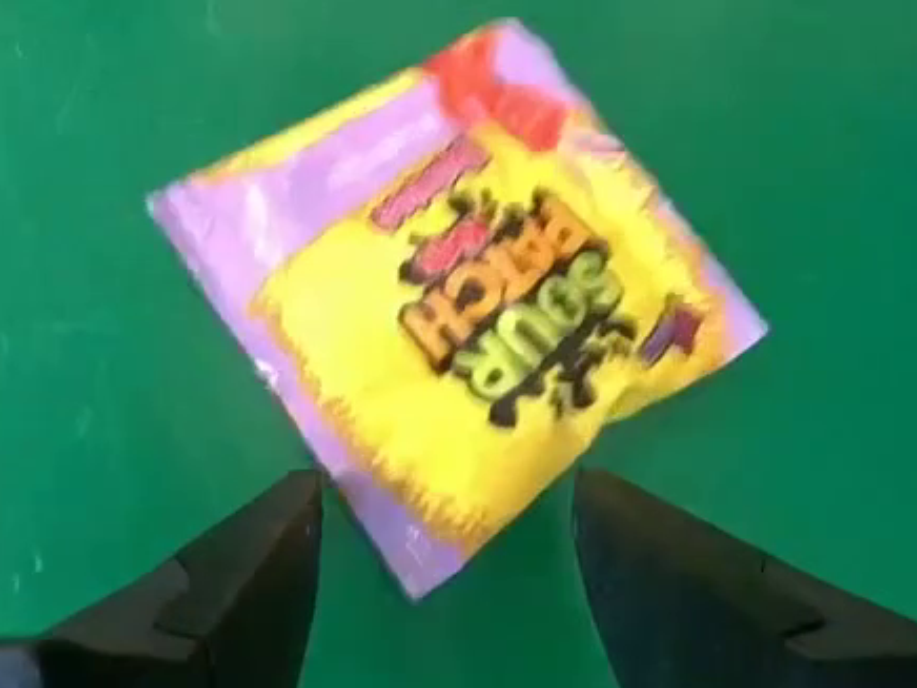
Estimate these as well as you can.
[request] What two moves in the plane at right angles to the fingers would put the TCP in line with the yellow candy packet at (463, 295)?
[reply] right: 0.1 cm; up: 3.1 cm
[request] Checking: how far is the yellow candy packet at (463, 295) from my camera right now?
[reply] approximately 11.2 cm
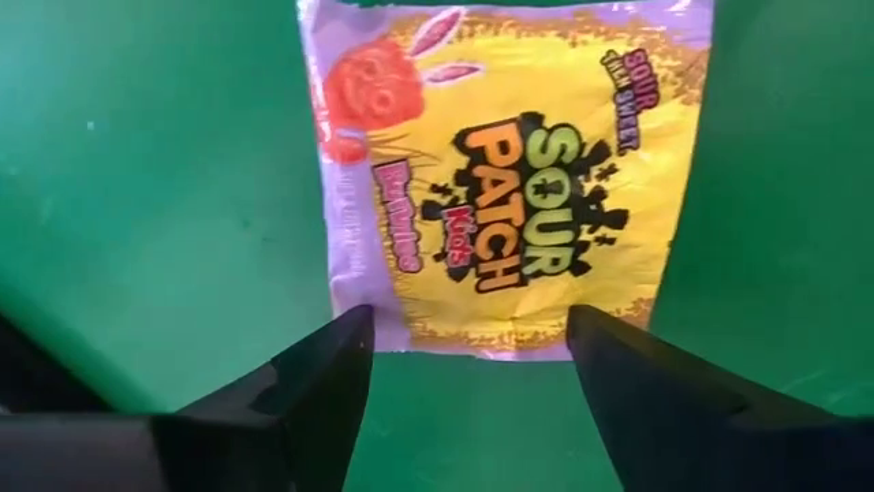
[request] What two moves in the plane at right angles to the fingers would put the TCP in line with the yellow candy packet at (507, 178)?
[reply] right: 0.3 cm; up: 3.9 cm
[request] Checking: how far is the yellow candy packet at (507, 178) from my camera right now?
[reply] approximately 8.4 cm
